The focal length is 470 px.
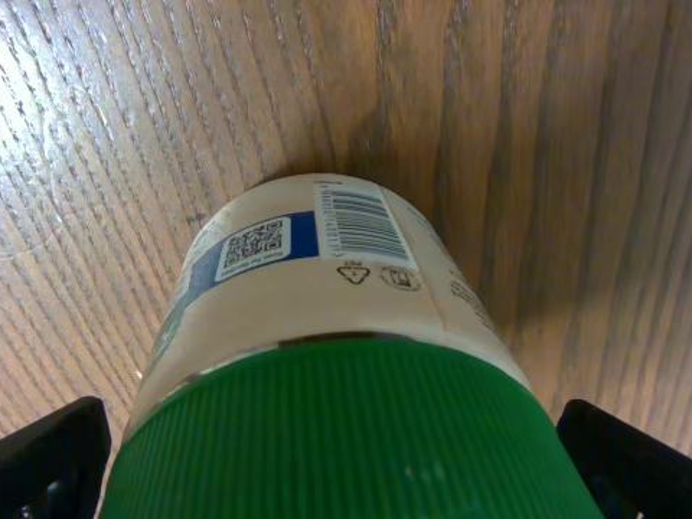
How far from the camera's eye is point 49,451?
7.8 cm

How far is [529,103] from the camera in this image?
0.105 metres

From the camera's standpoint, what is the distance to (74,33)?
0.290ft

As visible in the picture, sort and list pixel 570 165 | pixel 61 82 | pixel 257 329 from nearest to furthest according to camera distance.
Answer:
pixel 257 329 < pixel 61 82 < pixel 570 165

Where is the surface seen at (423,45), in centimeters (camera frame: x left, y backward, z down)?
(-1.6, -9.7, -4.4)

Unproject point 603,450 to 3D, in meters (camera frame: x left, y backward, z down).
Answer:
(-0.044, -0.081, 0.033)

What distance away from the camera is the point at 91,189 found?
104 mm

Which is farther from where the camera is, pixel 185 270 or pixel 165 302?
pixel 165 302

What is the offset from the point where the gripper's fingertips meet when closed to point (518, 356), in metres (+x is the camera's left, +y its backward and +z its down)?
(-0.057, -0.049, -0.004)

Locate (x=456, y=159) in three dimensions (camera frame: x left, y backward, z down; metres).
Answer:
(-0.026, -0.110, -0.023)

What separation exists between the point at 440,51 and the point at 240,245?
58 mm

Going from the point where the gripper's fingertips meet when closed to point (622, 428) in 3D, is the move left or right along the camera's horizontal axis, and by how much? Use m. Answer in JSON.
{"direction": "right", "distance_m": 0.051}

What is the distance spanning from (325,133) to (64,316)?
0.084 metres

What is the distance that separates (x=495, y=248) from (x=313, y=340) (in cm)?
7.5

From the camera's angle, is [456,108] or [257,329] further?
[456,108]

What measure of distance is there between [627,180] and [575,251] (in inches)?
0.83

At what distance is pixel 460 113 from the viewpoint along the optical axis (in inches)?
4.12

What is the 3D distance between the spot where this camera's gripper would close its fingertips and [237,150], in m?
0.062

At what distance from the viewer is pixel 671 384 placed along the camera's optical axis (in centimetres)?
15.8

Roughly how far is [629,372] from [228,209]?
13.5cm

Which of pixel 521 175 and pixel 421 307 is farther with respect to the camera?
pixel 521 175

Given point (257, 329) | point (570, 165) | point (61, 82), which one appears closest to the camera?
point (257, 329)

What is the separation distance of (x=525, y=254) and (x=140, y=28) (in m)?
0.104

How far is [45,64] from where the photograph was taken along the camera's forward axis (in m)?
0.090

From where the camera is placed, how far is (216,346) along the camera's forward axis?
0.067 metres

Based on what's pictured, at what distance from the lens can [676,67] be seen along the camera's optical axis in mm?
105

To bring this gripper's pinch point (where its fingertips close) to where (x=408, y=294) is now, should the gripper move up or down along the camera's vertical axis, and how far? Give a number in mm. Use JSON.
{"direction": "up", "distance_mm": 28}
